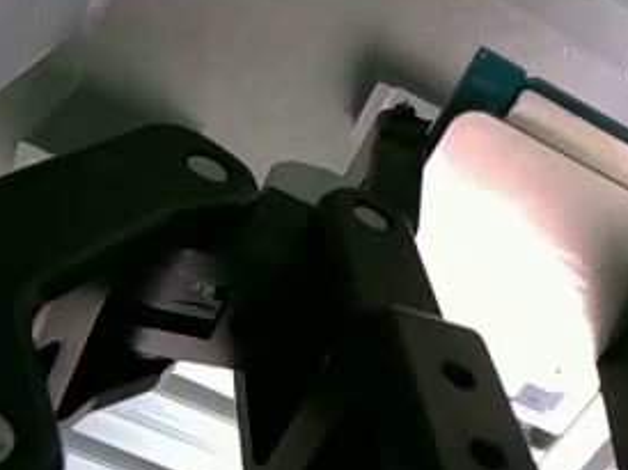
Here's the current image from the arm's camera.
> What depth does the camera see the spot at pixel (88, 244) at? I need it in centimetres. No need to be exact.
Along the camera's viewing axis, the spot at pixel (88, 244) is 9cm out.
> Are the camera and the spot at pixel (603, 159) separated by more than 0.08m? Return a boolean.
true
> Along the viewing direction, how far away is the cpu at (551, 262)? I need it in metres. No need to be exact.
The cpu at (551, 262) has a depth from the camera of 0.14m.
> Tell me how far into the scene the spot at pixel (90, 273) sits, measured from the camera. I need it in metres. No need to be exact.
In camera coordinates, the spot at pixel (90, 273) has a depth of 0.09m.
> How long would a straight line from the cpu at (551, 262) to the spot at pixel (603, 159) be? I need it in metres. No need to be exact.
The 3D distance between the cpu at (551, 262) and the spot at pixel (603, 159) comes to 0.02m.
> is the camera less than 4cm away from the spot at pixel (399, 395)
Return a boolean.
false
